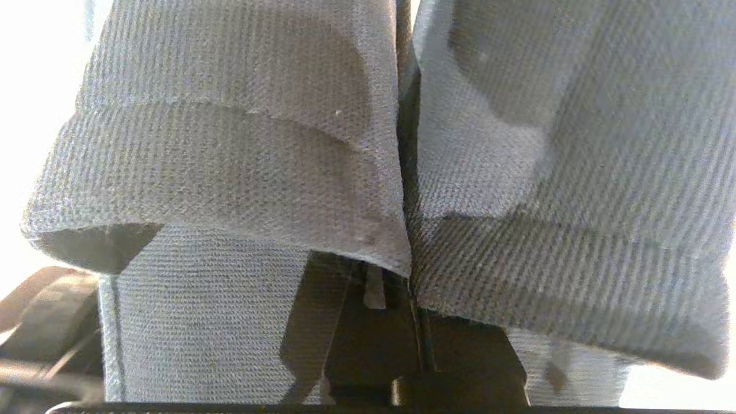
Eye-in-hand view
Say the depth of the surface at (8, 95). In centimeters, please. 37 cm from the camera.
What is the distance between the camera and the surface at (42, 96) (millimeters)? It's 375 mm away.
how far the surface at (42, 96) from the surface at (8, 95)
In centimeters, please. 3 cm or so.
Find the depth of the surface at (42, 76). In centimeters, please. About 37 cm from the camera.
